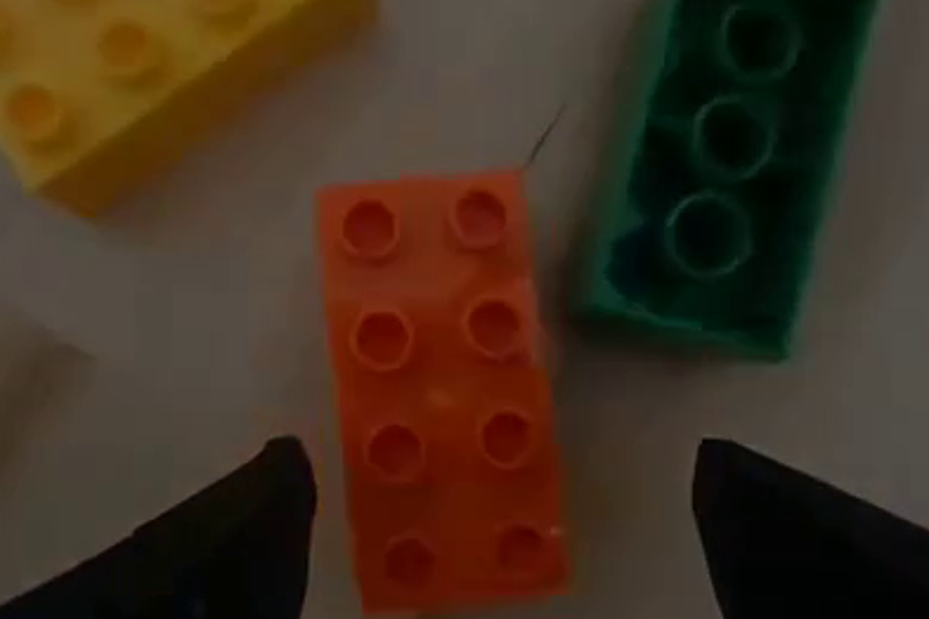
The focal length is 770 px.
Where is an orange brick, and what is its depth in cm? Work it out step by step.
Location: (429, 296)
Edges: (417, 181), (468, 604)
Size in pixels = √((468 − 417)² + (604 − 181)²) = 426 px
Physical size ≈ 6.3 cm
Depth = focal length × physical size ÷ size in pixels = 770 × 6.3 ÷ 426 = 11.4 cm
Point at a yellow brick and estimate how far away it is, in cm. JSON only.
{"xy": [124, 29], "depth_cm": 11.2}
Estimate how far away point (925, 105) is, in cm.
14.3
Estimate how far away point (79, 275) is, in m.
0.129
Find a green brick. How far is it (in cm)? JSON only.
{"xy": [759, 10], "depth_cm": 11.6}
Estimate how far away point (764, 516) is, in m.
0.087
